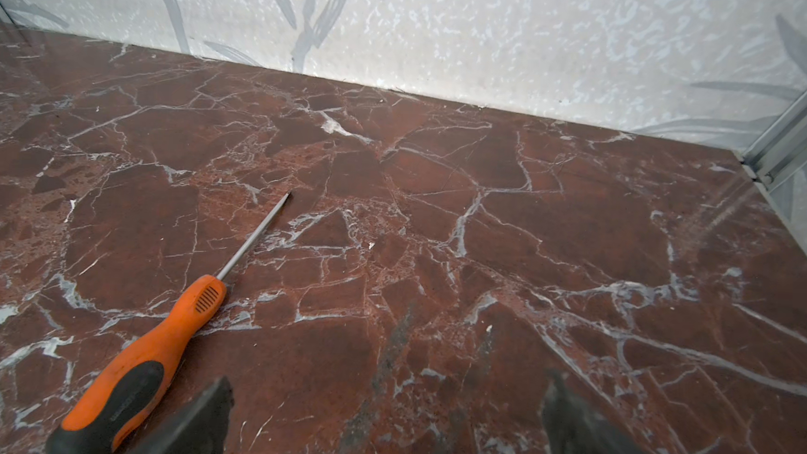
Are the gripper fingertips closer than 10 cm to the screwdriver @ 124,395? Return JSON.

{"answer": false}

